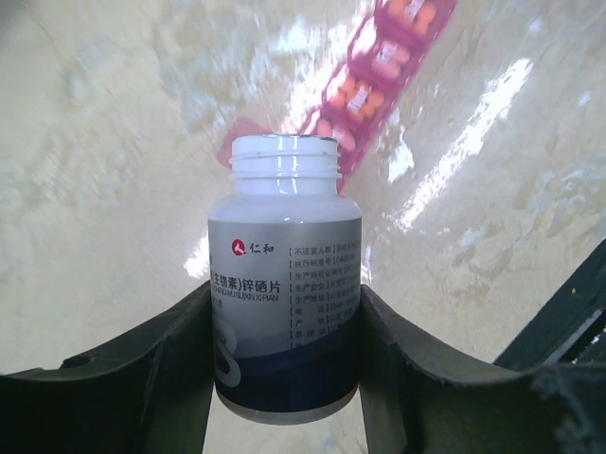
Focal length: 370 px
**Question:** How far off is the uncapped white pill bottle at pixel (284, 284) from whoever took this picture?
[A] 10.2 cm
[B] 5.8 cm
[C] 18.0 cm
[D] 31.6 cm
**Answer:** A

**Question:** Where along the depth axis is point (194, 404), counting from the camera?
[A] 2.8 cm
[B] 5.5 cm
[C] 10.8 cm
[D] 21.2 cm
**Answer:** C

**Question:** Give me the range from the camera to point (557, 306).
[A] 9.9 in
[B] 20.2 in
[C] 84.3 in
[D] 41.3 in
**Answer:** A

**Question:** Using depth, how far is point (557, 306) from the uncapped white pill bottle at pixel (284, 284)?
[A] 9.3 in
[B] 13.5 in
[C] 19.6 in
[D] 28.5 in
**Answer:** A

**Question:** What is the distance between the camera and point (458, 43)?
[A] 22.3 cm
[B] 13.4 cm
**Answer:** A

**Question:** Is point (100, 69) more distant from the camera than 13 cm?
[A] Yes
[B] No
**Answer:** A

